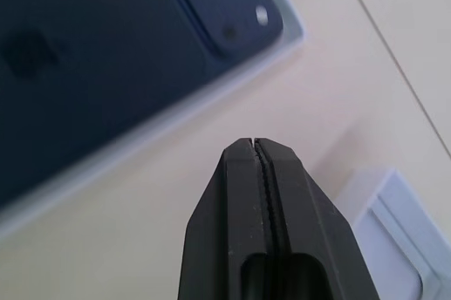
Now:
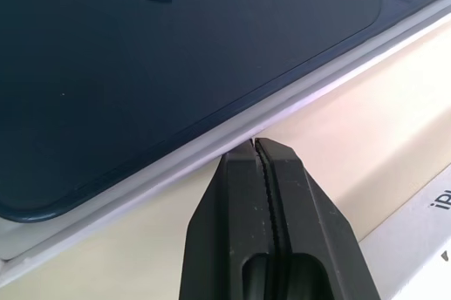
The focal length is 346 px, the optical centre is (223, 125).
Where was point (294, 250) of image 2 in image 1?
on the gripper
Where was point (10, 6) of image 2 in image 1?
out of view
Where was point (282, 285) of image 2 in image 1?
on the gripper
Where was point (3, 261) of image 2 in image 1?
out of view
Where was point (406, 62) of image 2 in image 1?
hidden
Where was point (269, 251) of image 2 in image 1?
on the gripper
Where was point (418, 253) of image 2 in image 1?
out of view
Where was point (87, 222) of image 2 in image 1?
out of view
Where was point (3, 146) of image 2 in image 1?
out of view
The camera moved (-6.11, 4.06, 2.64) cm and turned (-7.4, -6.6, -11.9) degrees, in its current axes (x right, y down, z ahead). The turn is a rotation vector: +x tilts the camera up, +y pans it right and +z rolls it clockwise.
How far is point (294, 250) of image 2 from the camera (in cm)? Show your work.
Same point in image 1: it moves with the camera, so can't triangulate
Estimated depth ≈ 5.7 cm
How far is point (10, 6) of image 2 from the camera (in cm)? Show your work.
Same point in image 1: out of view, so can't triangulate
Estimated depth ≈ 7.4 cm
